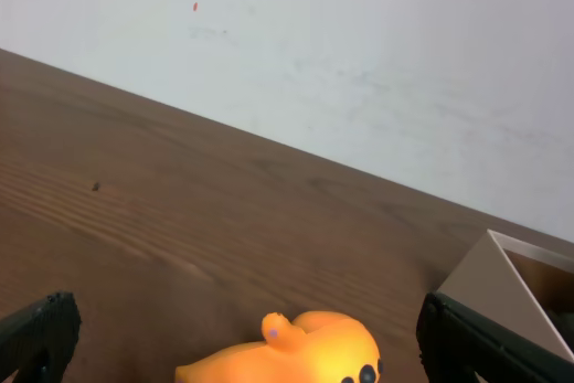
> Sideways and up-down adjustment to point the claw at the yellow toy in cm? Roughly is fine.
right by 4; down by 11
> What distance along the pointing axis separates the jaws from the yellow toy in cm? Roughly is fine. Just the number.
8
